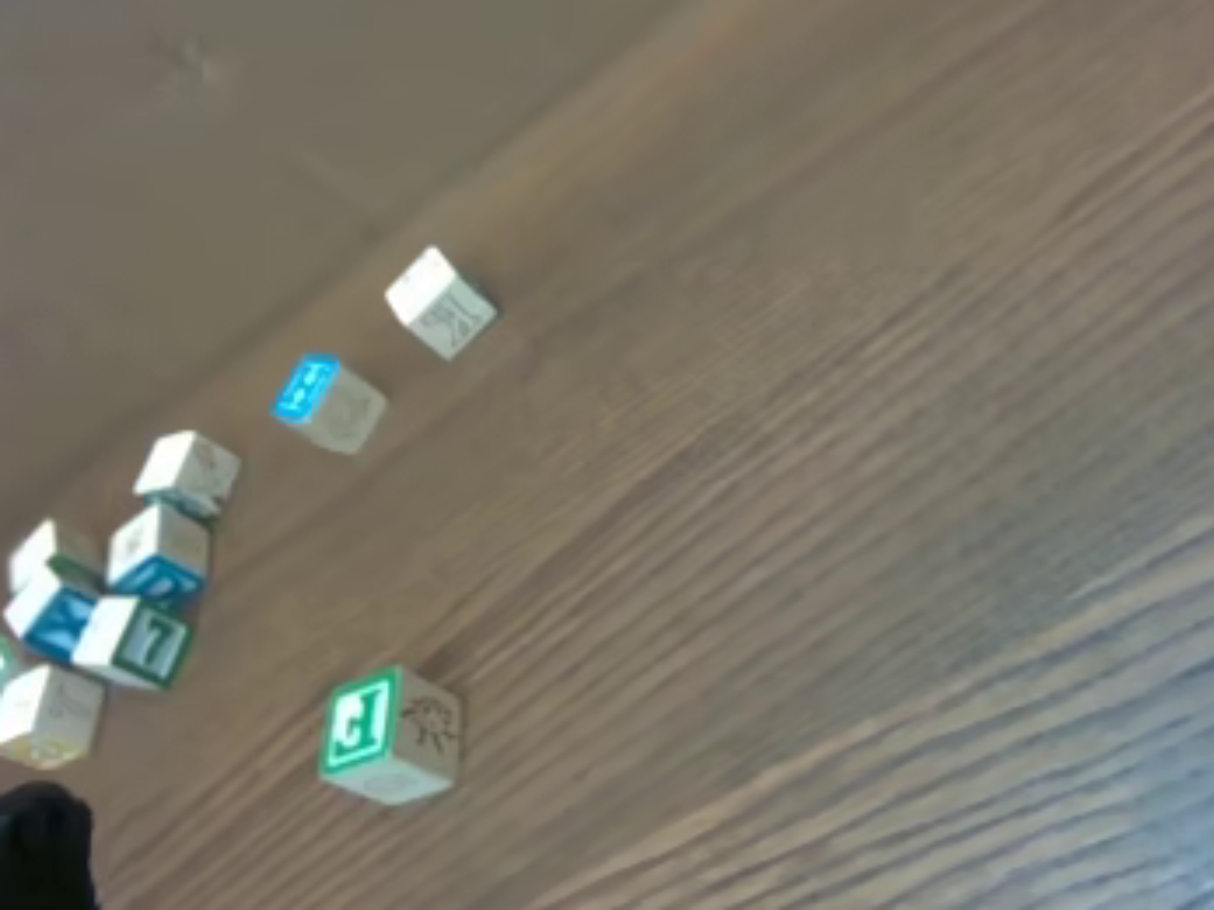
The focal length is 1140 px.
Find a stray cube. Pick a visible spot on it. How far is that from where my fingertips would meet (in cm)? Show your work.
Where the fingertips would meet: at (683, 850), depth ~ 9.5 cm
Stray cube: at (442, 313), depth ~ 46.9 cm
Forward = object depth - fingertip depth = 46.9 - 9.5 = 37.4 cm
Right of the fingertips ~ -10.0 cm
Down from the fingertips ~ -8.4 cm
Distance = sqrt(forward**2 + right**2 + down**2) = sqrt(37.4**2 + (-10.0)**2 + (-8.4)**2) = 39.6 cm
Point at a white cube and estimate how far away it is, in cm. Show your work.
Pixel: (54, 701)
Edges: (31, 766), (63, 670)
Apparent span = sqrt((63 - 31)**2 + (766 - 670)**2) = 101 px
Real span ~ 4.3 cm
Depth = focal length * real span / apparent span = 1140 * 4.3 / 101 = 48.5 cm
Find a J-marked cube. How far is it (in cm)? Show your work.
Pixel: (390, 715)
Edges: (327, 727), (459, 743)
Apparent span = sqrt((459 - 327)**2 + (743 - 727)**2) = 133 px
Real span ~ 4.1 cm
Depth = focal length * real span / apparent span = 1140 * 4.1 / 133 = 35.1 cm
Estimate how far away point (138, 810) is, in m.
0.444
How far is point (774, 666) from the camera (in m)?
0.315
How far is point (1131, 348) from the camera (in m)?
0.305
